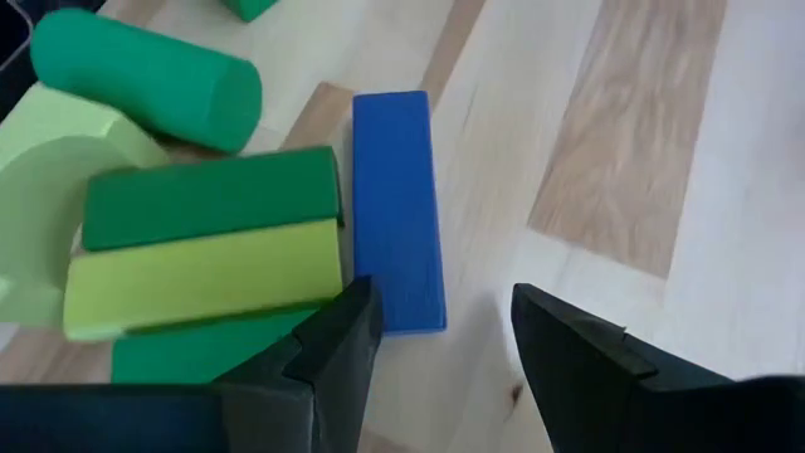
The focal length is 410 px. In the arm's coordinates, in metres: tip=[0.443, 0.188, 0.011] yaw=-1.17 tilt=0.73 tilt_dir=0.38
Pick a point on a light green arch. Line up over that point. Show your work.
Light green arch: at (38, 164)
Where the gripper would land: (448, 298)
Offset right in the picture ≈ -0.111 m
Offset up in the picture ≈ 0.034 m
Picture right, in the arm's axes = (cos(yaw), sin(yaw)) = (cos(-1.17), sin(-1.17)) = (0.390, -0.921)
Picture up, in the arm's axes = (-sin(yaw), cos(yaw)) = (0.921, 0.390)
Move = offset right × picture right + offset up × picture up = -0.111 × (0.390, -0.921) + 0.034 × (0.921, 0.390) = (-0.012, 0.115) m
Goal = tip + move = (0.443, 0.188) + (-0.012, 0.115) = (0.431, 0.303) m
Distance to move = √((-0.012)² + 0.115²) = 0.116 m
Lined up already (within 0.02 m)? 0.116 ≥ 0.02, so no
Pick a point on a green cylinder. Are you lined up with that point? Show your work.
Green cylinder: at (138, 82)
Where the gripper would land: (448, 298)
Offset right in the picture ≈ -0.085 m
Offset up in the picture ≈ 0.056 m
Picture right, in the arm's axes = (cos(yaw), sin(yaw)) = (cos(-1.17), sin(-1.17)) = (0.390, -0.921)
Picture up, in the arm's axes = (-sin(yaw), cos(yaw)) = (0.921, 0.390)
Move = offset right × picture right + offset up × picture up = -0.085 × (0.390, -0.921) + 0.056 × (0.921, 0.390) = (0.018, 0.100) m
Goal = tip + move = (0.443, 0.188) + (0.018, 0.100) = (0.461, 0.288) m
Distance to move = √(0.018² + 0.100²) = 0.102 m
Lined up (within 0.02 m)? 0.102 ≥ 0.02, so no
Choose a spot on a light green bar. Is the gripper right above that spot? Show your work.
Light green bar: at (201, 277)
Where the gripper would land: (448, 298)
Offset right in the picture ≈ -0.063 m
Offset up in the picture ≈ 0.004 m
Picture right, in the arm's axes = (cos(yaw), sin(yaw)) = (cos(-1.17), sin(-1.17)) = (0.390, -0.921)
Picture up, in the arm's axes = (-sin(yaw), cos(yaw)) = (0.921, 0.390)
Move = offset right × picture right + offset up × picture up = -0.063 × (0.390, -0.921) + 0.004 × (0.921, 0.390) = (-0.021, 0.060) m
Goal = tip + move = (0.443, 0.188) + (-0.021, 0.060) = (0.422, 0.248) m
Distance to move = √((-0.021)² + 0.060²) = 0.064 m
Lined up (within 0.02 m)? 0.064 ≥ 0.02, so no
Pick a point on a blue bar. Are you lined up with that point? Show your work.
Blue bar: at (396, 206)
Where the gripper would land: (448, 298)
Offset right in the picture ≈ -0.014 m
Offset up in the picture ≈ 0.026 m
Picture right, in the arm's axes = (cos(yaw), sin(yaw)) = (cos(-1.17), sin(-1.17)) = (0.390, -0.921)
Picture up, in the arm's axes = (-sin(yaw), cos(yaw)) = (0.921, 0.390)
Move = offset right × picture right + offset up × picture up = -0.014 × (0.390, -0.921) + 0.026 × (0.921, 0.390) = (0.018, 0.023) m
Goal = tip + move = (0.443, 0.188) + (0.018, 0.023) = (0.461, 0.211) m
Distance to move = √(0.018² + 0.023²) = 0.029 m
Lined up (within 0.02 m)? 0.029 ≥ 0.02, so no
